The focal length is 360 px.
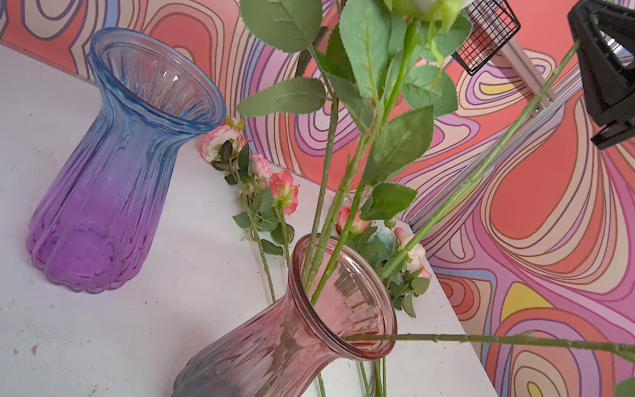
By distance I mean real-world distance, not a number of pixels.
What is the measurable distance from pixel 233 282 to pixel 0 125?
0.320 meters

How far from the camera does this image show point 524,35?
78.1 centimetres

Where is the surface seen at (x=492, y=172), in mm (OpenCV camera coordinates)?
(466, -61, 968)

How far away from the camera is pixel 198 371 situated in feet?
1.021

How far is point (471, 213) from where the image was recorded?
0.978 m

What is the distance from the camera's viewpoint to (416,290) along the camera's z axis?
2.421 feet

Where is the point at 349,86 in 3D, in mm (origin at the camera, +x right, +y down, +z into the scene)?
(19, -59, 213)

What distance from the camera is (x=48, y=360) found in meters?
0.304

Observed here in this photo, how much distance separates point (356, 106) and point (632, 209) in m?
0.776

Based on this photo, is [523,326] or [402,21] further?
[523,326]

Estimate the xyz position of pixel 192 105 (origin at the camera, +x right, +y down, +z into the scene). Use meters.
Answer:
(-0.107, -0.074, 0.321)

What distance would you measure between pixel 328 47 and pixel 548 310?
79.3 cm

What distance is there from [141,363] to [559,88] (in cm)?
98.5

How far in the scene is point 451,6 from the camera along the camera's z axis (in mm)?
184

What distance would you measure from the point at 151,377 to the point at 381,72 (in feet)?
1.090

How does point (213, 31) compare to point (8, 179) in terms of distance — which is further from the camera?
point (213, 31)

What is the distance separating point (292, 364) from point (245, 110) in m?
0.174

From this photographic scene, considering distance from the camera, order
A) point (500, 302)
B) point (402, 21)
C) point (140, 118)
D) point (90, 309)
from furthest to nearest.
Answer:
point (500, 302)
point (90, 309)
point (140, 118)
point (402, 21)

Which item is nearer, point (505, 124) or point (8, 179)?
point (8, 179)

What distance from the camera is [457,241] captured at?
985 mm

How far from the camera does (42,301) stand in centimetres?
33.2

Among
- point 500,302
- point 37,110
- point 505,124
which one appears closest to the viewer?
point 37,110

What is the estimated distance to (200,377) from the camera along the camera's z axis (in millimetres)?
305
